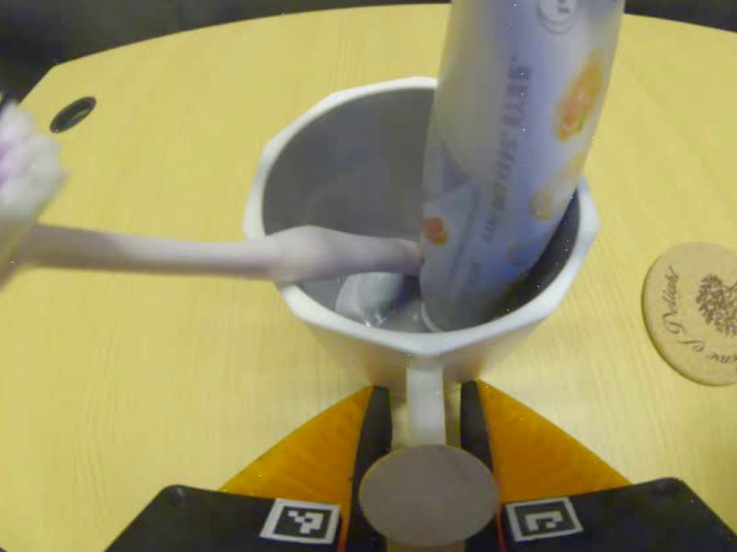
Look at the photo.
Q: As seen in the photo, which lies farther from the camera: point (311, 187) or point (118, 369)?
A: Point (118, 369)
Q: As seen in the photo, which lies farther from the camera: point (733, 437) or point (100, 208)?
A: Point (100, 208)
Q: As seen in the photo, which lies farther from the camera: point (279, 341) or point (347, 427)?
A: Point (279, 341)
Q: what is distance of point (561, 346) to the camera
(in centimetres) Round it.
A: 20 cm
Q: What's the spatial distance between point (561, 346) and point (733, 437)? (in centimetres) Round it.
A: 13 cm
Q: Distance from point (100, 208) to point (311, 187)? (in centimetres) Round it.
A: 24 cm
